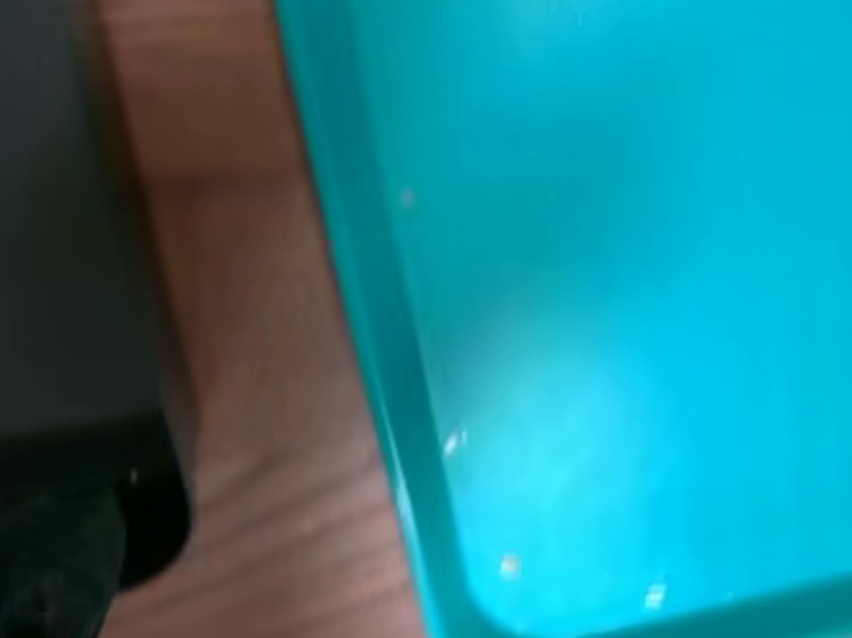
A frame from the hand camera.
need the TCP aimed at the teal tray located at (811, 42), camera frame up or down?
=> up
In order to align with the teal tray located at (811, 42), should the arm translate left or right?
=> right
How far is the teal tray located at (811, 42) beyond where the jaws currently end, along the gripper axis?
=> 16.6 cm
